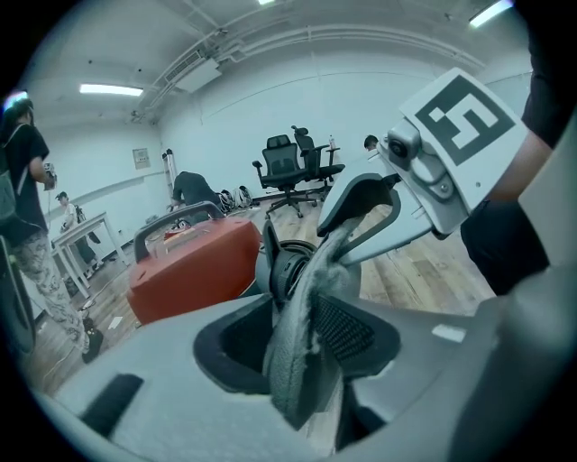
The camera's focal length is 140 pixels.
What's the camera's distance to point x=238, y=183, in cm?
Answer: 275.3 cm
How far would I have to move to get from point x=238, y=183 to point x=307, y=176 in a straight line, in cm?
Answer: 184.3 cm
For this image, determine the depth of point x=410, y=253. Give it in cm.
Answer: 61.9 cm
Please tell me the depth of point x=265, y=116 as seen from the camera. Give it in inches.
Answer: 82.8 in
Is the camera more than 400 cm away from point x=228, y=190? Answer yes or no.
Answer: no
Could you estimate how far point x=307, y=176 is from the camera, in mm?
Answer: 1567 mm
